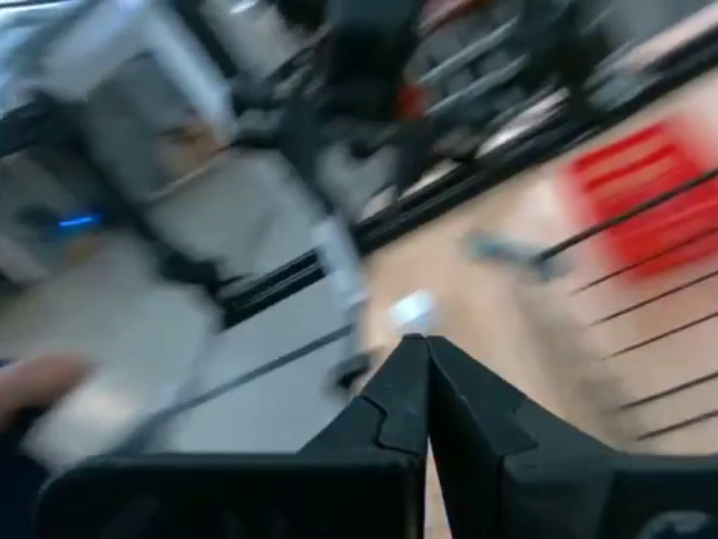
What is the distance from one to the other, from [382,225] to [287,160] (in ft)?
1.25

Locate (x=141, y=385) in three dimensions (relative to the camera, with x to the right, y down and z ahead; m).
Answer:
(-1.254, 0.669, 2.818)

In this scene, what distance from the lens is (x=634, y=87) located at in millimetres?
595

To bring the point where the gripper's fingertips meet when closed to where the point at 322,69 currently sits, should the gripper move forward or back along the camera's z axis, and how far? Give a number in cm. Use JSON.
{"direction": "forward", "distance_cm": 20.7}

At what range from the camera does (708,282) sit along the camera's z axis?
0.36 meters

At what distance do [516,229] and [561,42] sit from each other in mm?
228

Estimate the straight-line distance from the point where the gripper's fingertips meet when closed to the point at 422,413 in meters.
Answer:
0.04

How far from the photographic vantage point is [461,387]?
0.08 meters

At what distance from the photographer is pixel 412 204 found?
716mm

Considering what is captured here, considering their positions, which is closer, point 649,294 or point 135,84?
point 649,294

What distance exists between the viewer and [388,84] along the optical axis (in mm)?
320

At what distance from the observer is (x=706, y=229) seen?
14.31 inches

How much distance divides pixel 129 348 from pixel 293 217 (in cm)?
146.0

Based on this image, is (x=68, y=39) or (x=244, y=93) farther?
(x=68, y=39)

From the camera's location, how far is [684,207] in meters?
0.36

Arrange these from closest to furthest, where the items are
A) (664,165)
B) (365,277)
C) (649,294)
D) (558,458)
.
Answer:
(558,458) → (649,294) → (664,165) → (365,277)

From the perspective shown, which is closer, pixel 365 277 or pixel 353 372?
pixel 353 372

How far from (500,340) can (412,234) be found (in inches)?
10.93

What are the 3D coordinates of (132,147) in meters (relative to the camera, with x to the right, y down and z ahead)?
(-2.434, -1.311, 5.269)

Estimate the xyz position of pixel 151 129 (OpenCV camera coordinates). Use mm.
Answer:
(-2199, -1487, 5202)

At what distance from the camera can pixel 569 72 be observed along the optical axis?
58.3 cm

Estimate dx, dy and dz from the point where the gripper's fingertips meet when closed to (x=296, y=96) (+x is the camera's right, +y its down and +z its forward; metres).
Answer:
(-0.056, -0.136, 0.221)

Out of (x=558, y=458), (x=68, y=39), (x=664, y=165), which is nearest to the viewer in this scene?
(x=558, y=458)

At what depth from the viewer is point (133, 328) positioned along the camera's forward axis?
3677 mm

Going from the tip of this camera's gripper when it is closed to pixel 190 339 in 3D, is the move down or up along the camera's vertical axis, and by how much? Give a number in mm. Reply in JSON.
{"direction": "down", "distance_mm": 402}

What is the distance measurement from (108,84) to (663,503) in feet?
19.17

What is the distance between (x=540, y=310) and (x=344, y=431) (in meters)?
0.41
